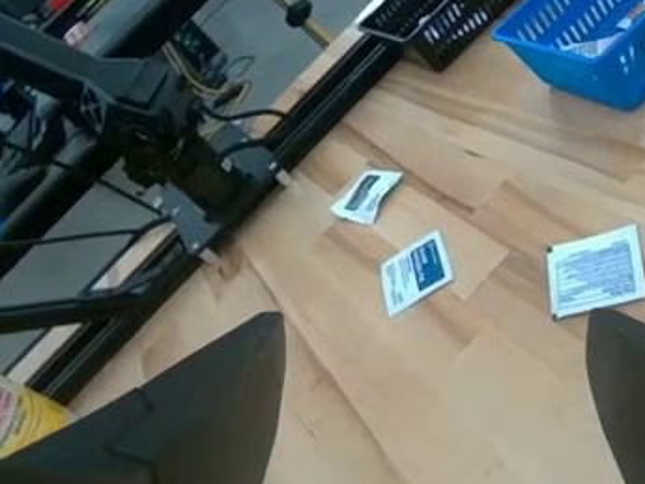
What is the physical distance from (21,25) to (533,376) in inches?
20.24

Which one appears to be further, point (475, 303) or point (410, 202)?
point (410, 202)

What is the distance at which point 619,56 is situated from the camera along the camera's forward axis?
33.1cm

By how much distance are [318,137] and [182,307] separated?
21.5 centimetres

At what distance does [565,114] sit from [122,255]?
0.606 m

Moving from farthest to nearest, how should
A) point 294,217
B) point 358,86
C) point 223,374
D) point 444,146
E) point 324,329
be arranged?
point 358,86, point 294,217, point 444,146, point 324,329, point 223,374

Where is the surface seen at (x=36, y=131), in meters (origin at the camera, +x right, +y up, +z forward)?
(-0.532, 0.208, 1.187)

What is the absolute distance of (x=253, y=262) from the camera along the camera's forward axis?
55.9cm

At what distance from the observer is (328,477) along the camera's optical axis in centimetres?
34.8

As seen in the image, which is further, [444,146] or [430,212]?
[444,146]

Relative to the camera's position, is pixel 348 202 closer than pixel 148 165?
Yes

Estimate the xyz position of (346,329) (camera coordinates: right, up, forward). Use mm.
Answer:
(18, -60, 416)

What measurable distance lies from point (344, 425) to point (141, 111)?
328mm

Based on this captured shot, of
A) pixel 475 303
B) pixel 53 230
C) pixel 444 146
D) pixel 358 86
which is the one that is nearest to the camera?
pixel 475 303

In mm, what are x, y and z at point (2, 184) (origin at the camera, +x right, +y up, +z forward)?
(-543, 100, 1091)

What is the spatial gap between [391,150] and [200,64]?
3.773m

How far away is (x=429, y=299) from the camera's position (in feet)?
1.249

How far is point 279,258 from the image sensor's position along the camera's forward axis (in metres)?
0.534

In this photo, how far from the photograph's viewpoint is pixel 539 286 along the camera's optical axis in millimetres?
329

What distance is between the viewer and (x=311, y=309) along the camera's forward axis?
0.458 meters

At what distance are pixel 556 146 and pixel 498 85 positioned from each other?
0.362 ft

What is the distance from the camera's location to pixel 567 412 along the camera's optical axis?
0.275 meters

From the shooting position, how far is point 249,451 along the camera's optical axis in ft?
0.280
